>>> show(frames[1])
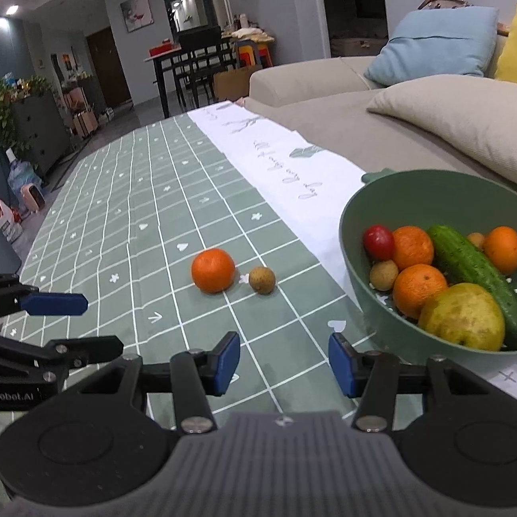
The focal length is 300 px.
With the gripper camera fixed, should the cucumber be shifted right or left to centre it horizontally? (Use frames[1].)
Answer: left
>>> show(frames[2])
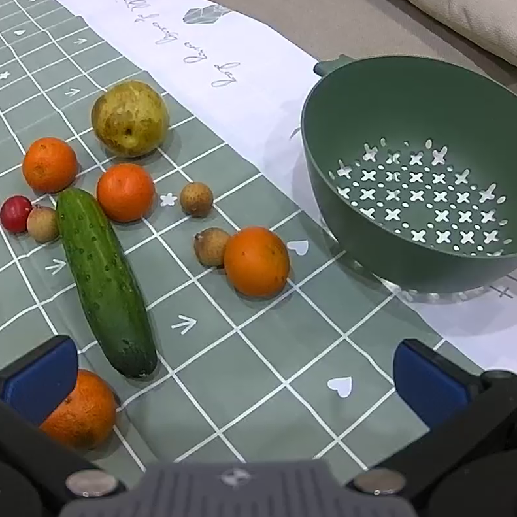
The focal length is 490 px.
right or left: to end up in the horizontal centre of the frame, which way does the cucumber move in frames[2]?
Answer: right
